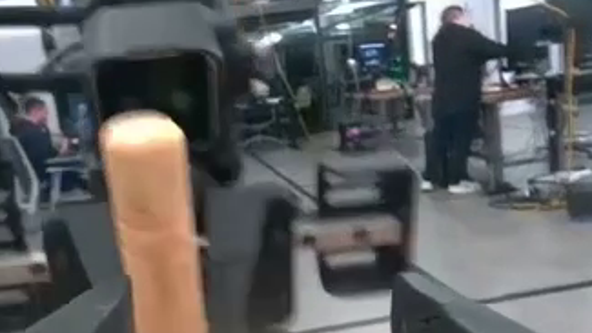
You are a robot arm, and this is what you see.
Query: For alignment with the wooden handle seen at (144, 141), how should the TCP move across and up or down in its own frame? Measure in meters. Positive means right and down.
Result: -0.024, -0.023
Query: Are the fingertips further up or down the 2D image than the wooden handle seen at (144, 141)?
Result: down
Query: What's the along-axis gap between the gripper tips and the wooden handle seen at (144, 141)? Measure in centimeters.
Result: 2.6
